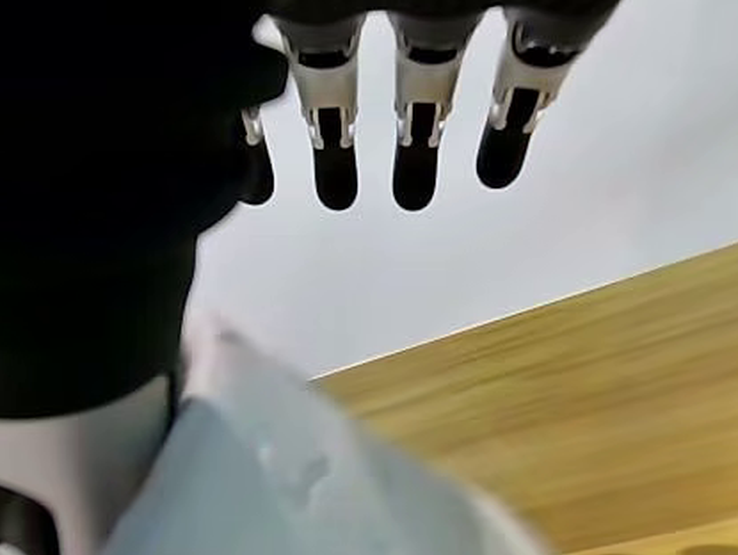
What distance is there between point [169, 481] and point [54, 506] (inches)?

0.6

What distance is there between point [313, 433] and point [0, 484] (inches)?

1.5

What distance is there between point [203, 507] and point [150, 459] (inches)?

0.4

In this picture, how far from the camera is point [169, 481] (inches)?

2.8

